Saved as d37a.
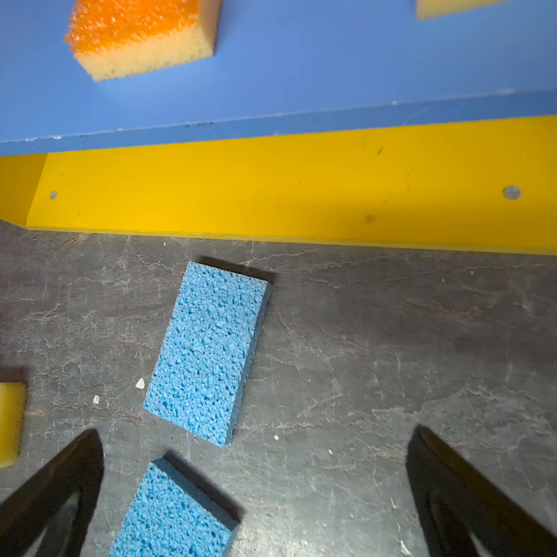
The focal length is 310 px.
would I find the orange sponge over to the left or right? left
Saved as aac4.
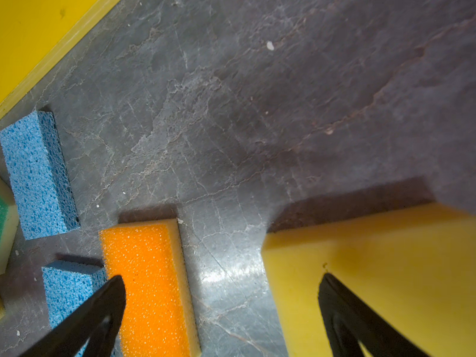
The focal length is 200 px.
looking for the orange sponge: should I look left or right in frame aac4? left
